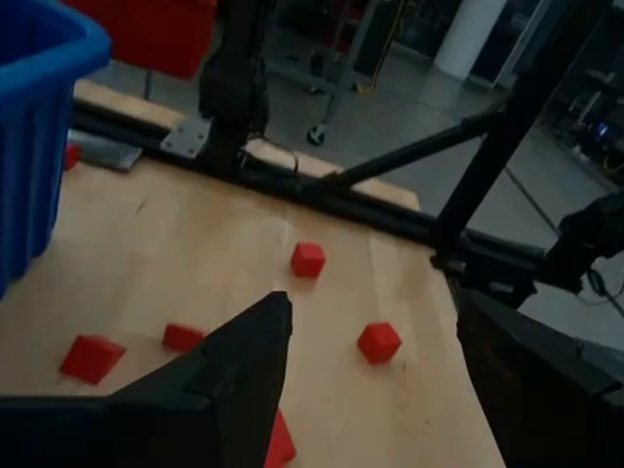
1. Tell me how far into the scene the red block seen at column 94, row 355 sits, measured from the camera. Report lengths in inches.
12.5 inches
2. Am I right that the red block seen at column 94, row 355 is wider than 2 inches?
no
